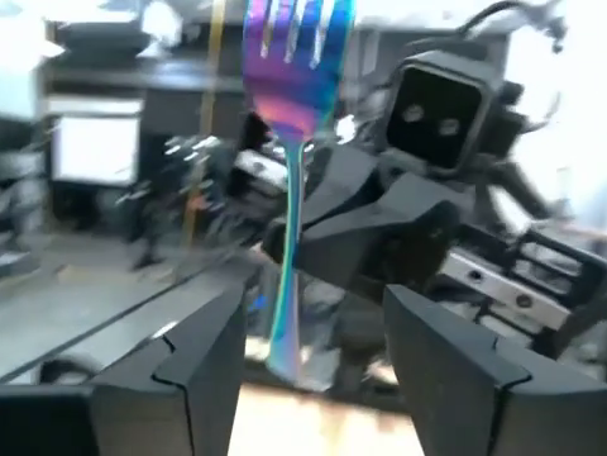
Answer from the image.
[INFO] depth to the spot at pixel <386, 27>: 4.42 metres
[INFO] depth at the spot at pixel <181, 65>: 4.57 metres
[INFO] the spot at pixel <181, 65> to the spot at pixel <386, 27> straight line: 2.29 metres
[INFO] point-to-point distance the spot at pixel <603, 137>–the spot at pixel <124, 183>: 4.86 metres
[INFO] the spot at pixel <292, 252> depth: 0.13 metres
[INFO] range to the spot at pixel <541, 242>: 0.18 metres
